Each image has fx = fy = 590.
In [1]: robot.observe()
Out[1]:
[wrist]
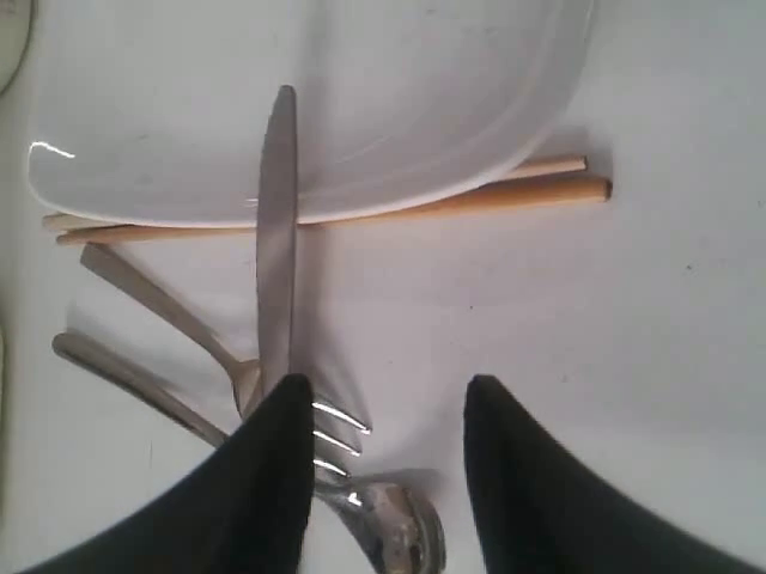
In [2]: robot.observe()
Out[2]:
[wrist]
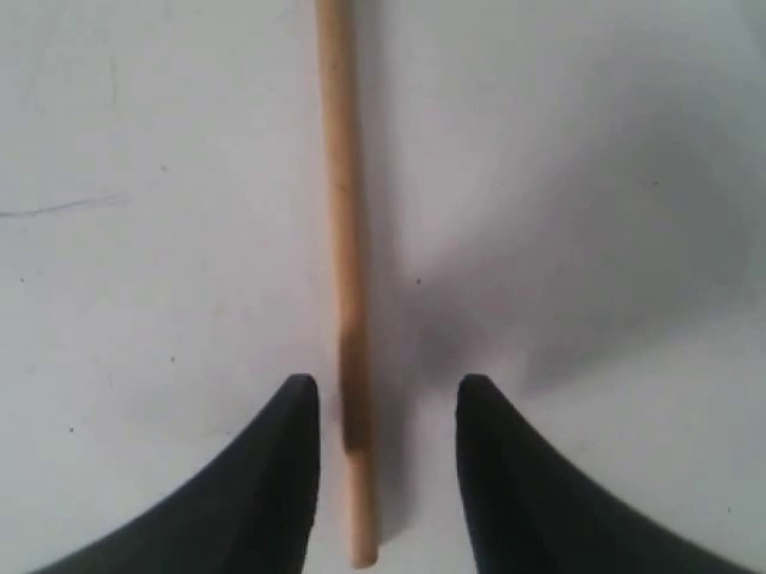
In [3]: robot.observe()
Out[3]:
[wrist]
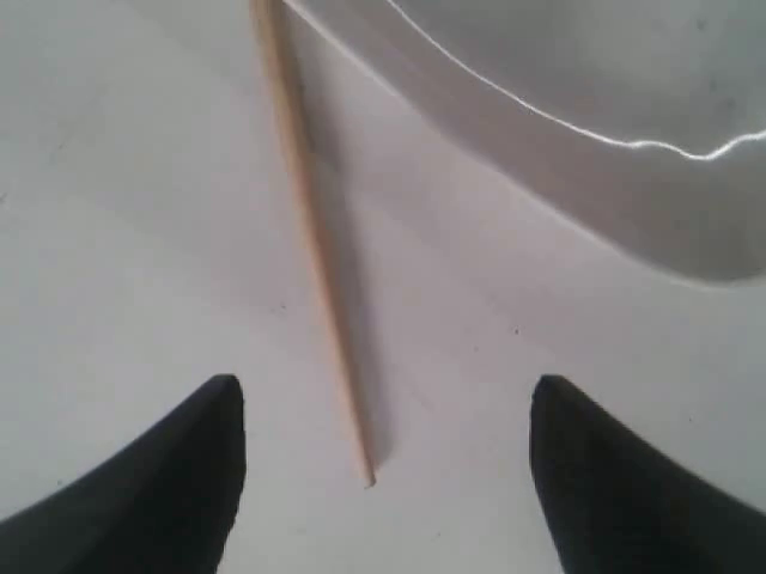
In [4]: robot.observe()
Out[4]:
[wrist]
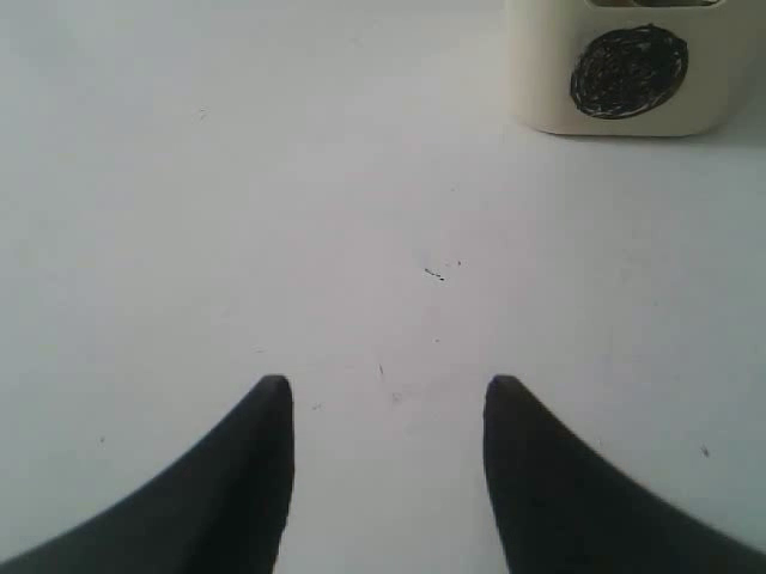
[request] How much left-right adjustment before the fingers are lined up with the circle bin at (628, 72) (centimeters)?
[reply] 15.1 cm to the right.
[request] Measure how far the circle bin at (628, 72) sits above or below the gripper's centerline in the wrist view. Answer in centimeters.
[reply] 5.2 cm up.
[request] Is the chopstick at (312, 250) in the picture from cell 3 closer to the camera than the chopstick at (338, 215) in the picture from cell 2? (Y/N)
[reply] N.
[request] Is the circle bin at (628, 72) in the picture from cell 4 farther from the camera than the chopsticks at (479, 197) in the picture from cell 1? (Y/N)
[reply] Y.
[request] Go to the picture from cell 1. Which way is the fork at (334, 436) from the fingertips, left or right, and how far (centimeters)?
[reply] 1.7 cm to the left.
